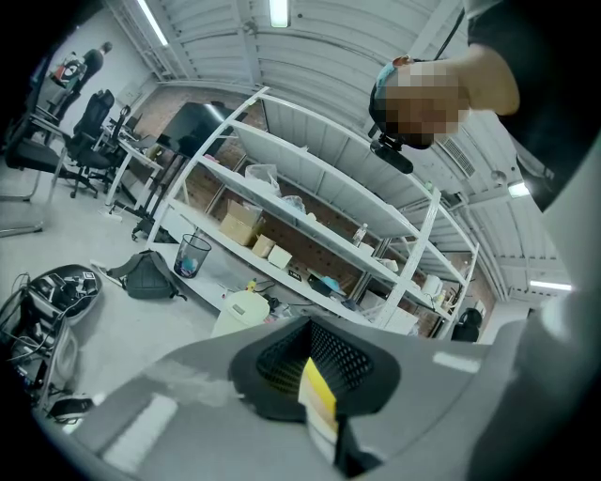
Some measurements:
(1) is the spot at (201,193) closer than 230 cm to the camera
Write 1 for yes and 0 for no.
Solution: 1
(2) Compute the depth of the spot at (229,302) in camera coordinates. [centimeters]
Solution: 61.4 cm.
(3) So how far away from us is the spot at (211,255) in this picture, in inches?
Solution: 54.1 in.
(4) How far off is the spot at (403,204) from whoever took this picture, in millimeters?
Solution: 1360 mm.
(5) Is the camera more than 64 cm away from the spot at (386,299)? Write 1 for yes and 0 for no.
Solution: 1
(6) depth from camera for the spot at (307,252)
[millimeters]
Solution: 1525 mm.
